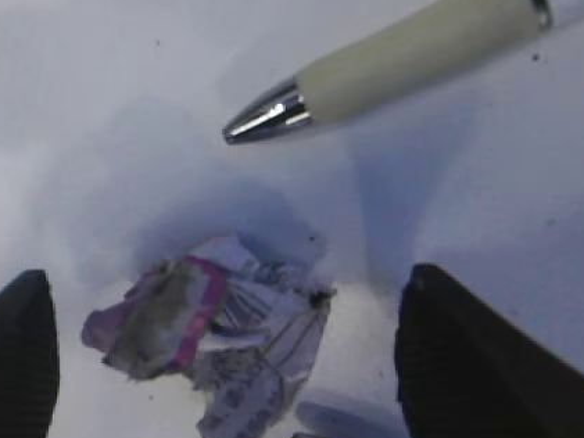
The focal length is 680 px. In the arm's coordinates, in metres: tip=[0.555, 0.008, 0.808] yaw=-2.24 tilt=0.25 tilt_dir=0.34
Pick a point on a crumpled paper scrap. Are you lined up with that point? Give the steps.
Crumpled paper scrap: pixel (207, 338)
Where the gripper would land: (222, 286)
Error right in the picture ≈ 0.000 m
Error up in the picture ≈ -0.004 m
Picture right, in the arm's axes = (cos(yaw), sin(yaw)) = (cos(-2.24), sin(-2.24)) = (-0.620, -0.784)
Picture up, in the arm's axes = (-sin(yaw), cos(yaw)) = (0.784, -0.620)
Move = error right · picture right + error up · picture up = 0.000 · (-0.620, -0.784) + (-0.004) · (0.784, -0.620) = (-0.003, 0.002) m
Target = tip + move = (0.555, 0.008) + (-0.003, 0.002) = (0.552, 0.010) m
Length of the move = √((-0.003)² + 0.002²) = 0.004 m
Lined up (within 0.02 m)? 0.004 < 0.02, so yes
